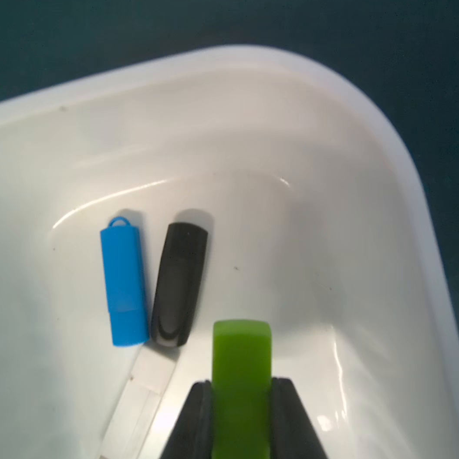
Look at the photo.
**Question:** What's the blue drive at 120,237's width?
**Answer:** Roughly 0.017 meters

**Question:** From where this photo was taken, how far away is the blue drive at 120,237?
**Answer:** Roughly 0.135 meters

